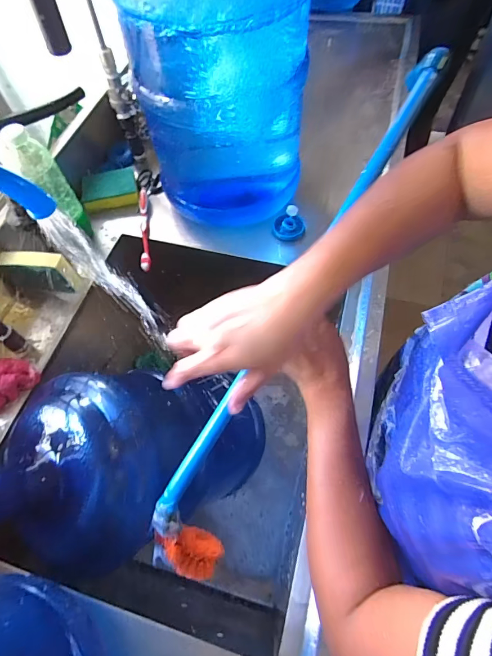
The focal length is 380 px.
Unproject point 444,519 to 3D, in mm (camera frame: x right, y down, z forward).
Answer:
(122, 117, 231)

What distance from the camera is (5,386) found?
20.98 inches

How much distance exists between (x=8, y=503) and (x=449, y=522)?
16.90 inches

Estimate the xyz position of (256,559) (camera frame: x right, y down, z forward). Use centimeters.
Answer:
(2.0, 45.4, 74.1)

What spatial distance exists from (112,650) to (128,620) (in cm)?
2.8

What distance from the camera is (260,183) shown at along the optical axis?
708 mm

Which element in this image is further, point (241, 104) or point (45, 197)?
point (241, 104)

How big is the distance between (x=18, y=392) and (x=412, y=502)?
0.53 m

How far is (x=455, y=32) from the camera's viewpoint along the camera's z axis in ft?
3.68

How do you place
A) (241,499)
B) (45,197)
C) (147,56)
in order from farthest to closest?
(241,499), (147,56), (45,197)

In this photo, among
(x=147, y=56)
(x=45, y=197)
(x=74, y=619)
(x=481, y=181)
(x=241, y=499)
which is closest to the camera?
(x=45, y=197)

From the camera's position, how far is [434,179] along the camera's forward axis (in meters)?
0.33

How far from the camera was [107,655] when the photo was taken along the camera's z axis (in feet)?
1.32

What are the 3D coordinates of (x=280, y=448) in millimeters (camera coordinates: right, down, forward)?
(75, 264, 828)

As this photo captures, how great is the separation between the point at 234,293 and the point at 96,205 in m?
0.50

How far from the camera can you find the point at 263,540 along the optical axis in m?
0.76

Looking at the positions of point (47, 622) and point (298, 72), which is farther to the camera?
point (298, 72)

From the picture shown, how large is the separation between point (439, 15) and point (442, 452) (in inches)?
52.38

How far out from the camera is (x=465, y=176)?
0.33 m

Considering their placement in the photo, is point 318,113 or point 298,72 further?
point 318,113

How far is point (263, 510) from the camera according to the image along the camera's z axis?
2.565 feet

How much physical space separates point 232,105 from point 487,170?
1.233 feet

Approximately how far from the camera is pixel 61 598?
388mm
